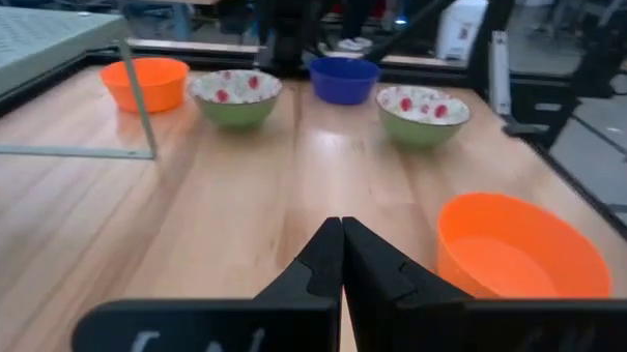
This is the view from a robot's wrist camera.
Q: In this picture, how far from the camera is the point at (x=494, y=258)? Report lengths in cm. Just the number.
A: 29.1
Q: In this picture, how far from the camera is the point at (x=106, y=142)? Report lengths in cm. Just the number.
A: 40.9
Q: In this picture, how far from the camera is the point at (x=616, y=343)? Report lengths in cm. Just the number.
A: 3.6
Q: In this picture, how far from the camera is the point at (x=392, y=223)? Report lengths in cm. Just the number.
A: 32.7
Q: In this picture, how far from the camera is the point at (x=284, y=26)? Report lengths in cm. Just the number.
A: 59.1
